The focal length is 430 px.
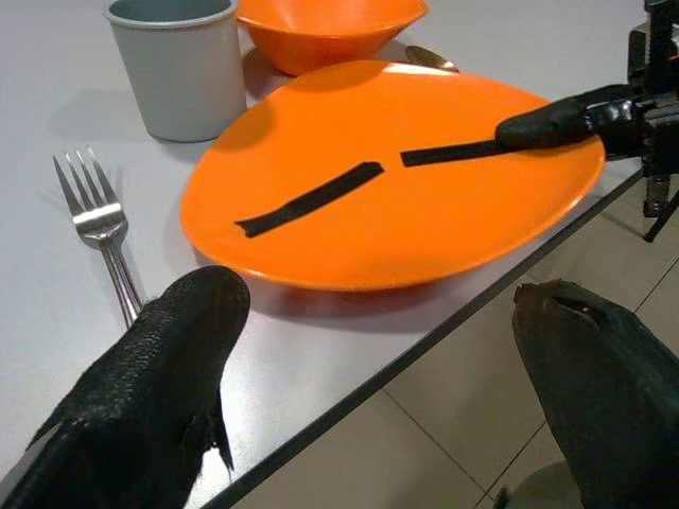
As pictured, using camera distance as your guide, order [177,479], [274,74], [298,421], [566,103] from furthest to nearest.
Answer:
[274,74]
[566,103]
[298,421]
[177,479]

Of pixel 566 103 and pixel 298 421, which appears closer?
pixel 298 421

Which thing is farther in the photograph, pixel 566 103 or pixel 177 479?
pixel 566 103

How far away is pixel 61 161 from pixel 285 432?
0.828 ft

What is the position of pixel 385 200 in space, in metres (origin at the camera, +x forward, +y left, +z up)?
(0.256, -0.026, 0.032)

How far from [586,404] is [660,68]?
0.770ft

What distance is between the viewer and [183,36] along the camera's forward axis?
0.27m

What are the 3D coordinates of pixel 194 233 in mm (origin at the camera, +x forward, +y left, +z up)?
(223, 76, 11)

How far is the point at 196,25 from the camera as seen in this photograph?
0.27 meters

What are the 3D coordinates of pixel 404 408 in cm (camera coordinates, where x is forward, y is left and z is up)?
(85.6, -12.4, -30.6)

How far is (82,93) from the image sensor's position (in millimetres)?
365

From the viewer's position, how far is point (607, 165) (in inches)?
11.72

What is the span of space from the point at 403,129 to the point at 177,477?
0.28 m

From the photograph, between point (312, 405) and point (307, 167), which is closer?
point (312, 405)

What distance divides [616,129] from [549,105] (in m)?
0.04

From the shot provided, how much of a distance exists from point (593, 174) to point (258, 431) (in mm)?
203

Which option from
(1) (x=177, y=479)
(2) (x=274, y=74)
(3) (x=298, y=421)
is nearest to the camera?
(1) (x=177, y=479)

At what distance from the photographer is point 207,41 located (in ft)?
0.91

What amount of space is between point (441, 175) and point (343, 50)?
15.1cm

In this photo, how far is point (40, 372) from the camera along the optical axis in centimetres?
19.2

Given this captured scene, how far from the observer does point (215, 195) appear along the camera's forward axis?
254mm

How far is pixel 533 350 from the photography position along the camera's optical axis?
92 millimetres

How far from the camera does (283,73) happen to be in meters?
0.40
